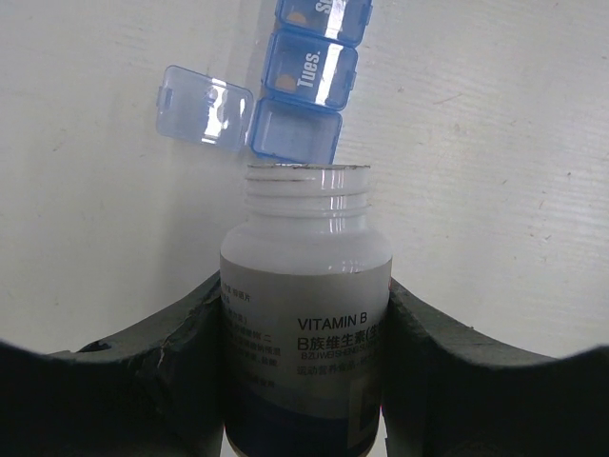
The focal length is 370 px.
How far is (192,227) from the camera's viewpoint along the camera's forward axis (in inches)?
7.71

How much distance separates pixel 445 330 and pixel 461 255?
0.437 feet

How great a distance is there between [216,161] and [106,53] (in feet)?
0.238

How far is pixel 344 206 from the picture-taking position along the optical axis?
0.096m

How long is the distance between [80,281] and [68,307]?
0.65 inches

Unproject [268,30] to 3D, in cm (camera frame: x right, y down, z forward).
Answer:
(-1.8, -9.8, 18.0)

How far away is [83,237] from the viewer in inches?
7.63

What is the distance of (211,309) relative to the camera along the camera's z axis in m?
0.101

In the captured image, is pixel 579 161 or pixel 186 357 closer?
pixel 186 357

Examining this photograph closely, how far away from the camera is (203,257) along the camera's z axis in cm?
19.9

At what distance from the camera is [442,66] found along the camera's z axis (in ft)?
0.615

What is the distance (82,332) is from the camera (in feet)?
0.667

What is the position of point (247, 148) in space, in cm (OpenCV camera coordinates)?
(-2.9, -4.3, 19.0)

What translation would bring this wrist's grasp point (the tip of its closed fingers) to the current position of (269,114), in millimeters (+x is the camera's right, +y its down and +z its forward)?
(-16, -71, 19)

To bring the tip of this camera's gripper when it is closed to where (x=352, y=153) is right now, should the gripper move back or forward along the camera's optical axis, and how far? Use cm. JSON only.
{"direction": "forward", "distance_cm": 4.4}

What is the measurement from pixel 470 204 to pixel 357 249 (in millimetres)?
132

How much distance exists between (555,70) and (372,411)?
19.3cm

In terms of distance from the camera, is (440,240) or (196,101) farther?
(440,240)

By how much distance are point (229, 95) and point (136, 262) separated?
0.332ft

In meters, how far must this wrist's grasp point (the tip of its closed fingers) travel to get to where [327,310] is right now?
0.059

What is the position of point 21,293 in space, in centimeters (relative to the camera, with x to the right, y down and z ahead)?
(-15.2, 3.3, 19.8)

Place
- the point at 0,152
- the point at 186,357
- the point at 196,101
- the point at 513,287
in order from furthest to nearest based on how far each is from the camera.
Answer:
the point at 513,287 > the point at 0,152 > the point at 196,101 > the point at 186,357

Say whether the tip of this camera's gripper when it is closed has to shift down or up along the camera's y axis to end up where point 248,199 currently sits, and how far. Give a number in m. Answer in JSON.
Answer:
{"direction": "up", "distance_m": 0.027}

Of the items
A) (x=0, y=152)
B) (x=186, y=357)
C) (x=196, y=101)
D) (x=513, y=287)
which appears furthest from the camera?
(x=513, y=287)

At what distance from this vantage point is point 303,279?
0.089 meters

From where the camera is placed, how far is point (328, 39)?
0.162 m

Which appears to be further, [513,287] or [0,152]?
[513,287]
